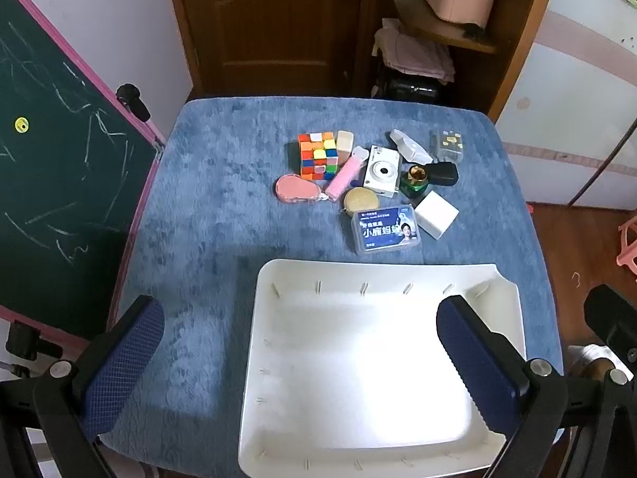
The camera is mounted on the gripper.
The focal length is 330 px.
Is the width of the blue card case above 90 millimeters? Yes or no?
no

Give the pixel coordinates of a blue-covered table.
<211, 190>

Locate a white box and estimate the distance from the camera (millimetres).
<437, 214>, 436 millimeters

